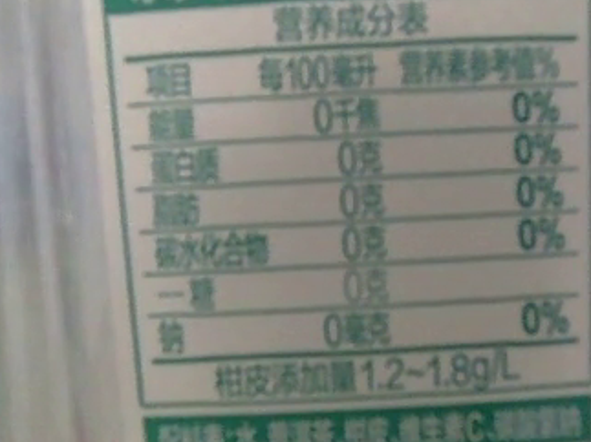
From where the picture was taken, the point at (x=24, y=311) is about 217 millimetres away.
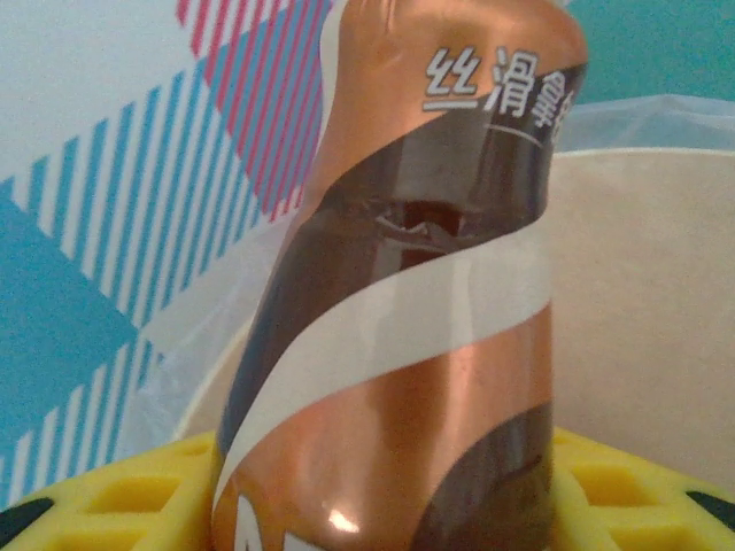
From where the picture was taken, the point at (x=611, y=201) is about 171 millimetres away.
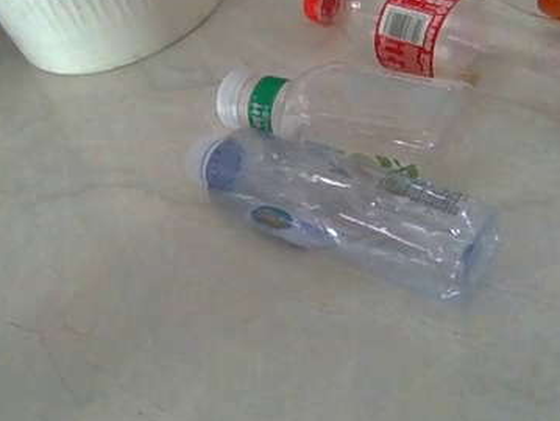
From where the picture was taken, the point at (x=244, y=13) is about 538 millimetres away.
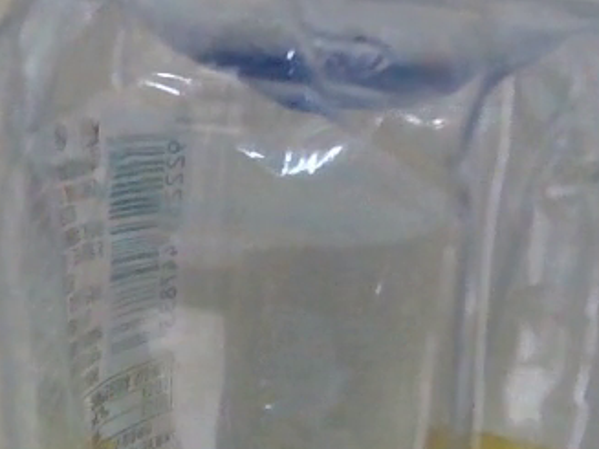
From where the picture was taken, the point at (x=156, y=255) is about 123 millimetres away.
